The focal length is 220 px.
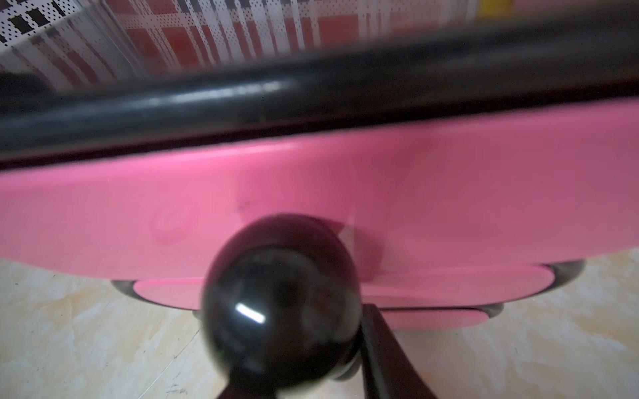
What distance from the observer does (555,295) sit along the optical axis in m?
0.168

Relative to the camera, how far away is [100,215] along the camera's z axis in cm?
5.2

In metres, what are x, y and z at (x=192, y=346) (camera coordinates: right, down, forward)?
(-0.107, 0.116, 0.185)

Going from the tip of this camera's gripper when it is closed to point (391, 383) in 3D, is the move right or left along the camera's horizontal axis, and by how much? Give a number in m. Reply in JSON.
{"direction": "right", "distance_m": 0.018}

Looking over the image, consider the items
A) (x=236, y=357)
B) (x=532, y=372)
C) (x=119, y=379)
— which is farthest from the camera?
(x=119, y=379)

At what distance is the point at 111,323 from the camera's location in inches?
8.11

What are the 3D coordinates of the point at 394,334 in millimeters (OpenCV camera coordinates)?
(55, 97, 168)

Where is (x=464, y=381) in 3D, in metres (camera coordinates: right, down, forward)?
(0.095, 0.115, 0.148)

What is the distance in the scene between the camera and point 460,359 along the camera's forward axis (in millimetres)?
155

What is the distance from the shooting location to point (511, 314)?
0.544 ft

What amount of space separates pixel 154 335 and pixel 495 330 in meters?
0.274

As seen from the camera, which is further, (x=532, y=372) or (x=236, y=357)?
(x=532, y=372)

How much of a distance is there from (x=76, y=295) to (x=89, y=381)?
91 mm

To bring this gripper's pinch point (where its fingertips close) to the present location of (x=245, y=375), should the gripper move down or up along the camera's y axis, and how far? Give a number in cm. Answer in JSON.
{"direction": "up", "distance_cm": 1.7}

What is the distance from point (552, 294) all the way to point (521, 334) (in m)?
0.042

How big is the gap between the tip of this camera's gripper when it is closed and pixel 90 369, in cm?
23.0

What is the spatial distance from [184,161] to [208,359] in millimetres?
195

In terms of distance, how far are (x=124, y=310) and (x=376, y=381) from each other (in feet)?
0.840

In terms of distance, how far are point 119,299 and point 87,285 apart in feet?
0.161

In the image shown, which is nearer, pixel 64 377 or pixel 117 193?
pixel 117 193

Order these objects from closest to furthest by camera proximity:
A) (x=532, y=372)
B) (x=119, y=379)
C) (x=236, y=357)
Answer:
(x=236, y=357) → (x=532, y=372) → (x=119, y=379)

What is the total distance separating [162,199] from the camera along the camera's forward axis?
1.93 inches

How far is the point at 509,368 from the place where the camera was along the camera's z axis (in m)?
0.149

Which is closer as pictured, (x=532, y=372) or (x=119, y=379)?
(x=532, y=372)

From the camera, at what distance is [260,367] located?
43 mm

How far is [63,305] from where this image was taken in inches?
8.78

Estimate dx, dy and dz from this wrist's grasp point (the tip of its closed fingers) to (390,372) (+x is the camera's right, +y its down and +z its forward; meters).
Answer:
(0.019, -0.004, -0.032)
